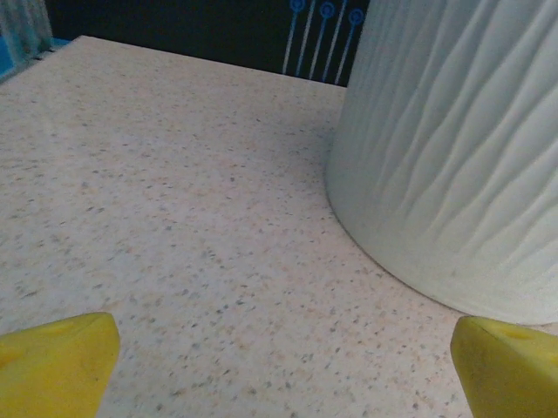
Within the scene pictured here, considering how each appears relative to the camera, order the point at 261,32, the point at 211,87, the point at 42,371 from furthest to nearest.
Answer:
the point at 261,32, the point at 211,87, the point at 42,371

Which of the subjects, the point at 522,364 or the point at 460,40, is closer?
the point at 522,364

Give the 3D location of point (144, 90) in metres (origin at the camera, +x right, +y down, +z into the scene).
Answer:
(-0.139, -0.122, 0.347)

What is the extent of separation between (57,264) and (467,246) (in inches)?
8.71

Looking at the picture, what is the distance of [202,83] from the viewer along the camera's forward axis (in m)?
0.386

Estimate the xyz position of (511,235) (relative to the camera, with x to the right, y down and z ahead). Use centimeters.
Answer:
(11.5, 1.3, 16.6)

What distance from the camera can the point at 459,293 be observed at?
0.660 feet

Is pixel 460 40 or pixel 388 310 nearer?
pixel 460 40

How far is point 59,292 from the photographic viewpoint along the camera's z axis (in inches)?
6.72

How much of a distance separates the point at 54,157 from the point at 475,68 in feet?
0.880

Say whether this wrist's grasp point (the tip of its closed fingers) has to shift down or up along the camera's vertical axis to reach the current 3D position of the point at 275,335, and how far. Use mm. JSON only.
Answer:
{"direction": "down", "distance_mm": 32}

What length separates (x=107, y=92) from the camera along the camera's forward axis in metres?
0.330

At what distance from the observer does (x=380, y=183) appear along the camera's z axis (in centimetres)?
20.4

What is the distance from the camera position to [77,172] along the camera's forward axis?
0.238m

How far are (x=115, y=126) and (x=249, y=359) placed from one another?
227 mm

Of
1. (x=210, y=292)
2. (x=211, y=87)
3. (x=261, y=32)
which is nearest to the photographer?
(x=210, y=292)

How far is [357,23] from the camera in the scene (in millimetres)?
414

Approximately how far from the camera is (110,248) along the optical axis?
0.196 meters

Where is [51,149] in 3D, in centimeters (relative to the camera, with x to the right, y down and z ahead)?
(-17.1, -4.4, 25.1)

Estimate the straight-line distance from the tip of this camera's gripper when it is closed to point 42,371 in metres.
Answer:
0.055

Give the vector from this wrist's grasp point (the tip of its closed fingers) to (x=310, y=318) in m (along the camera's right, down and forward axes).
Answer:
(0.016, 0.027, 0.095)

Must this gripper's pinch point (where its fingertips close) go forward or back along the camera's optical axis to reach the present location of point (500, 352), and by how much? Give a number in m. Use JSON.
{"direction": "back", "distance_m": 0.020}

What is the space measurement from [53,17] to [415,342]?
52.9 centimetres

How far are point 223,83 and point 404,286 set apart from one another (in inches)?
11.92

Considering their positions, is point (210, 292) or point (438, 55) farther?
point (210, 292)

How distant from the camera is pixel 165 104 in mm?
334

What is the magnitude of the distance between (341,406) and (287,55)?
1.346ft
